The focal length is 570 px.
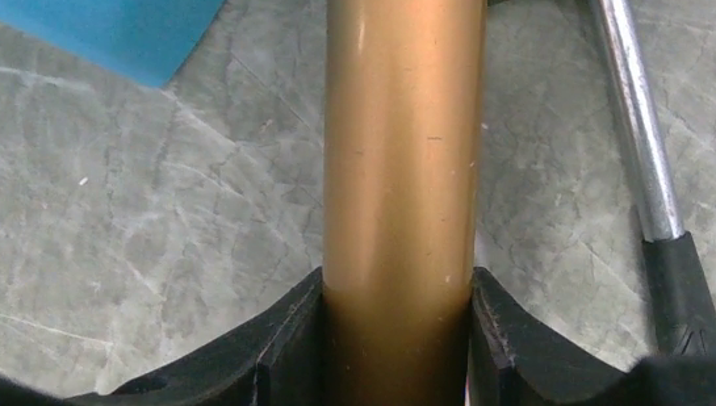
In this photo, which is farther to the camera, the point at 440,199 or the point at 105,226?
the point at 105,226

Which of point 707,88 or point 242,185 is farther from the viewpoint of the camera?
point 242,185

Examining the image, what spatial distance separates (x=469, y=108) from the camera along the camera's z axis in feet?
0.369

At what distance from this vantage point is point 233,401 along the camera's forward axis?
2.72 inches

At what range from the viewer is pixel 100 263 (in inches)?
7.01

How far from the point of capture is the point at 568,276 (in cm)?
14.8

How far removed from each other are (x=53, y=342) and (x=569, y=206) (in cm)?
15.8

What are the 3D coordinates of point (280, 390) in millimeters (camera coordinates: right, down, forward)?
(-12, 29, 89)

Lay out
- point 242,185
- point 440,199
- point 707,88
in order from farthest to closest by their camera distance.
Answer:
point 242,185
point 707,88
point 440,199

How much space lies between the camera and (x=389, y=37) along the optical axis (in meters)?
0.106

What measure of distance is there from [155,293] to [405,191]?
3.87 inches

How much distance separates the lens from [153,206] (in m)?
0.173

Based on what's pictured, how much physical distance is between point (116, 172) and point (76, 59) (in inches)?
1.37

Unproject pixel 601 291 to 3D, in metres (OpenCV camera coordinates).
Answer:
(0.065, 0.024, 0.146)

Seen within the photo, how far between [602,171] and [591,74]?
26mm

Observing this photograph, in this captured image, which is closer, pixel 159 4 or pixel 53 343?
pixel 159 4

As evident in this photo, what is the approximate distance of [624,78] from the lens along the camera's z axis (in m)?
0.132

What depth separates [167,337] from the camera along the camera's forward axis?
175 millimetres

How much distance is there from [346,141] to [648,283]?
0.298 feet

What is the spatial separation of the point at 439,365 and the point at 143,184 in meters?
0.104

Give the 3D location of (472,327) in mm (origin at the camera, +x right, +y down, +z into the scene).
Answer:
(24, 26, 116)

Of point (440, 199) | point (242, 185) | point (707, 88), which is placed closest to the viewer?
point (440, 199)

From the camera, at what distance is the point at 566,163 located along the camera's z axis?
0.146 metres
